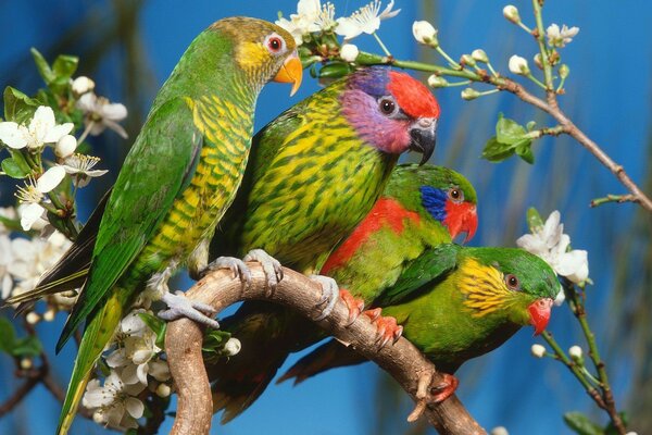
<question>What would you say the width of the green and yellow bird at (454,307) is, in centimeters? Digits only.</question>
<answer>5.5</answer>
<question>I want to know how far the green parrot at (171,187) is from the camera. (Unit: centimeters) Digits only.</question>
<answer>51.6</answer>
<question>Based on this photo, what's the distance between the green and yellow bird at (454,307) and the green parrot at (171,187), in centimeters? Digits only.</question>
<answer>17.6</answer>
